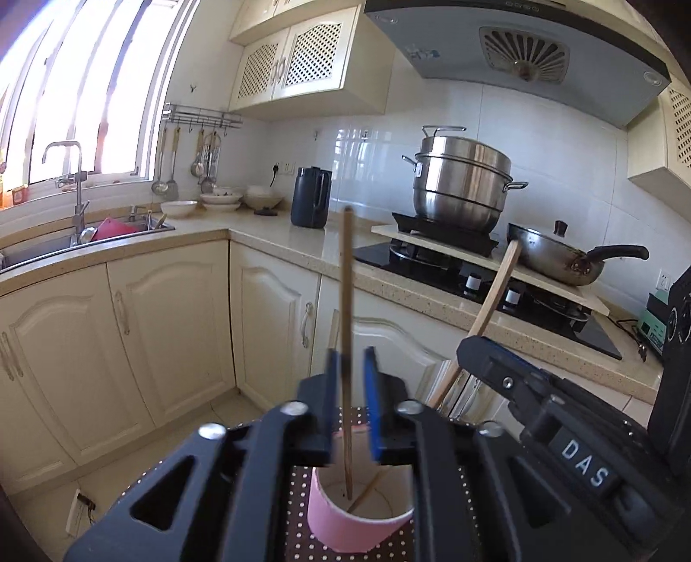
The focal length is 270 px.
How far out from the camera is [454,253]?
0.570 meters

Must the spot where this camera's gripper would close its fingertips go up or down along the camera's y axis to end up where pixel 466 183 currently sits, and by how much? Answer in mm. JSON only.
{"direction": "up", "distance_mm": 297}

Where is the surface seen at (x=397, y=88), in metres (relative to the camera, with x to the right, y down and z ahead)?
(0.217, -0.880, 0.909)

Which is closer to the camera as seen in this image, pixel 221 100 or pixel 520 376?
pixel 520 376

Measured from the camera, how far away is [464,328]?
0.460 m

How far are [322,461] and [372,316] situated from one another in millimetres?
521

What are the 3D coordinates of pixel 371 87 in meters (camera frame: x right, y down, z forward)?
(0.094, -0.804, 0.836)

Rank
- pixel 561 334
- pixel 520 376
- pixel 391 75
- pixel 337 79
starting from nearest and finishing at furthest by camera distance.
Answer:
1. pixel 520 376
2. pixel 561 334
3. pixel 337 79
4. pixel 391 75

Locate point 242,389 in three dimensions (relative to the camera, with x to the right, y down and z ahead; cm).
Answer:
(-46.0, 43.9, 104.5)

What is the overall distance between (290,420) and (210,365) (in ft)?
3.311

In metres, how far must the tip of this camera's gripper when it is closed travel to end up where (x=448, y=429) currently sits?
0.072

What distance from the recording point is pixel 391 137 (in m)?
1.011

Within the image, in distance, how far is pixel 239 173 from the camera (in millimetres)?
1295

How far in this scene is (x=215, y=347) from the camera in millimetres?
897

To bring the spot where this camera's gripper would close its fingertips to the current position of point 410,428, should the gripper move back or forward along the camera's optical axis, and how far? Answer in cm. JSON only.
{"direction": "back", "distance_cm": 6.0}

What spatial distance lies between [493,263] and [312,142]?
1.110m

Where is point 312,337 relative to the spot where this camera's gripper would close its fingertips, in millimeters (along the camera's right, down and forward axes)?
(-95, 95, 574)

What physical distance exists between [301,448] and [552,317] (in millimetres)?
661

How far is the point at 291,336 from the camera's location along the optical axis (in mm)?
755

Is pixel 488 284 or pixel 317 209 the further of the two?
pixel 317 209

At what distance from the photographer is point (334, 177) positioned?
3.997ft

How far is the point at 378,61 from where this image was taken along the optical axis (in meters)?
0.794

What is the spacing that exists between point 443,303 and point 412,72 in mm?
1034

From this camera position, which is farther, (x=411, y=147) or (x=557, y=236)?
(x=411, y=147)

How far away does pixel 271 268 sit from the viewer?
729 mm

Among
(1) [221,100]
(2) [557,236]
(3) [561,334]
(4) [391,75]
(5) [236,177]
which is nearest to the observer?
(3) [561,334]

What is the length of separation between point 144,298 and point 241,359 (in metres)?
0.475
